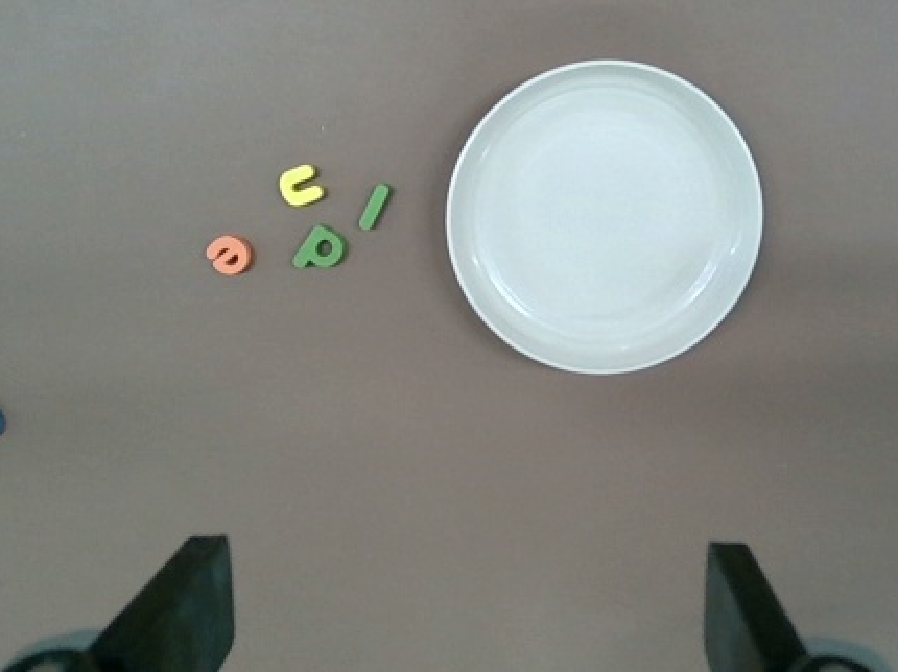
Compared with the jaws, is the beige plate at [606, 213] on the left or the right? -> Right
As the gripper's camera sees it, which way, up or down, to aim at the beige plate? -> Up
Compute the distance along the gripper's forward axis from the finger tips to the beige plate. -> 37 cm
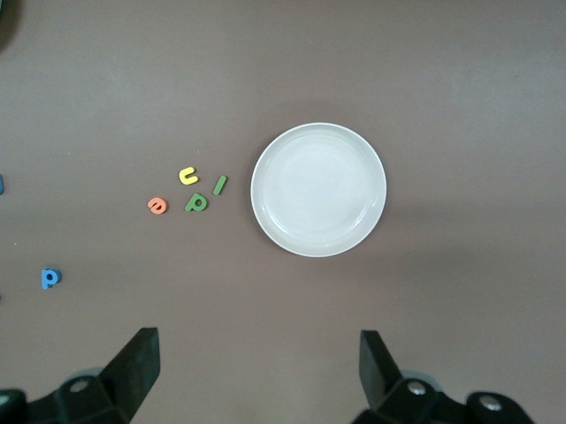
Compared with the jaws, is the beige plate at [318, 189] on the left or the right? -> Right
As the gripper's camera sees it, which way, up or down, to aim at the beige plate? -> Up
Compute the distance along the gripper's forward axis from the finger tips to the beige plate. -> 36 cm
